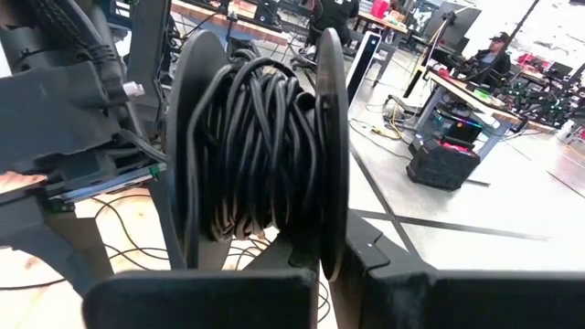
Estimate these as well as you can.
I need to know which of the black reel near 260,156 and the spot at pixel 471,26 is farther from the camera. I think the spot at pixel 471,26.
